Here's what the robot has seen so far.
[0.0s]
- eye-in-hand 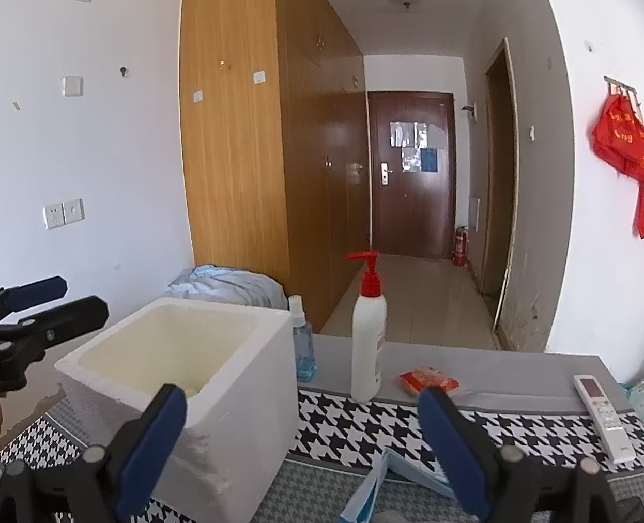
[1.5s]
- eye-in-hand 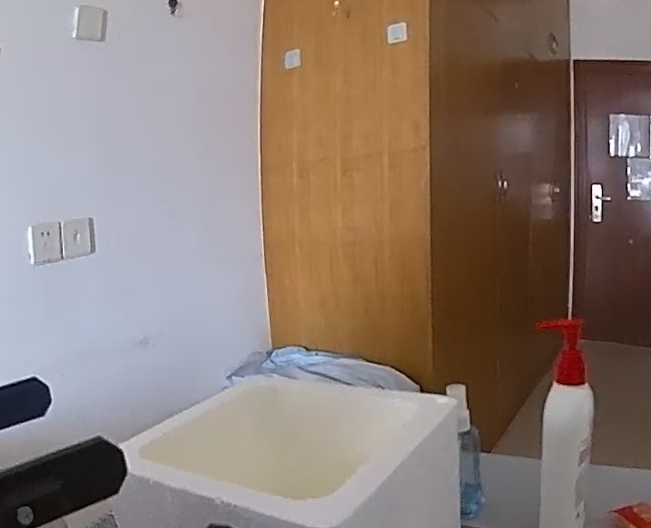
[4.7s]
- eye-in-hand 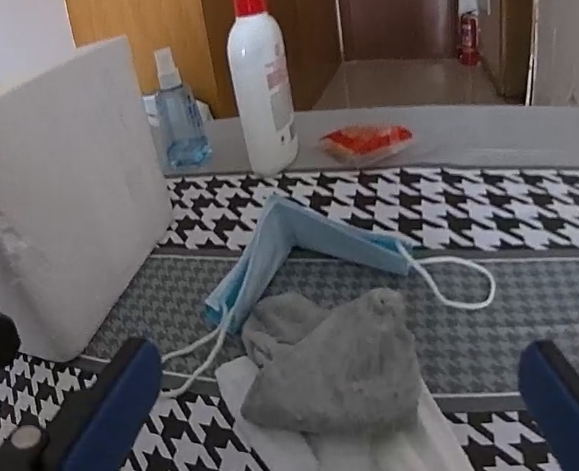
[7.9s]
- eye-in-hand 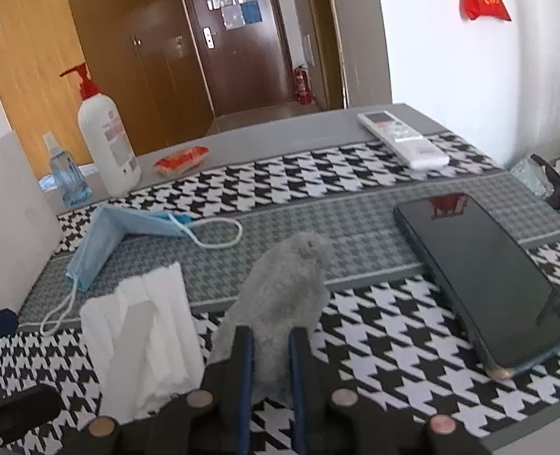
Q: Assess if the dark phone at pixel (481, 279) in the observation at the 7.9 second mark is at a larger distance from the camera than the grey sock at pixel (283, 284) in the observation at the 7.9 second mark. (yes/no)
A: Yes.
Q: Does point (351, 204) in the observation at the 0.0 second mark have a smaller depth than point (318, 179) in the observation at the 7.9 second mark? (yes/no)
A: No.
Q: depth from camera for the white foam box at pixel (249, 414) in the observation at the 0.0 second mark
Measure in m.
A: 0.22
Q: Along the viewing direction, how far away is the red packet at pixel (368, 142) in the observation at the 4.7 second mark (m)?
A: 0.39
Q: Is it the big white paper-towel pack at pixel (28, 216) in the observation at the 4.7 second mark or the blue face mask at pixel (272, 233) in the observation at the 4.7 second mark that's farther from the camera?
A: blue face mask
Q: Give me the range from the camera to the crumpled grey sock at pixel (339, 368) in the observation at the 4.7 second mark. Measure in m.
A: 0.19
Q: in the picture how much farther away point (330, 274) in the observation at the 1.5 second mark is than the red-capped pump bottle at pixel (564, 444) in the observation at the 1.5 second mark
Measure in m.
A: 1.33
